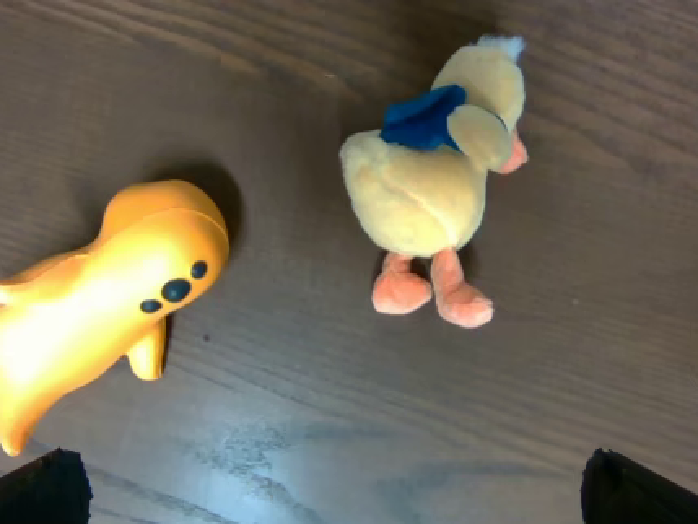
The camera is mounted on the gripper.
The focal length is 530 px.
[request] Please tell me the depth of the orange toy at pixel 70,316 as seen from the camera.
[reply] 24.0 cm.
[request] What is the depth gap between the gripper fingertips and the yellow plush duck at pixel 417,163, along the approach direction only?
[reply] 17.5 cm.
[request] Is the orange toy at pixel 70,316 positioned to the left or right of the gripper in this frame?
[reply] Left.
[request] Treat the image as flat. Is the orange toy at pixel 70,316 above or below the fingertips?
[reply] Above.
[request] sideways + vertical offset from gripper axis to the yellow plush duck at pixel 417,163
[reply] 4.1 cm right, 1.9 cm up.
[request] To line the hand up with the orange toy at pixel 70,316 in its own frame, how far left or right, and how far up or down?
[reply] 11.7 cm left, 4.3 cm down.
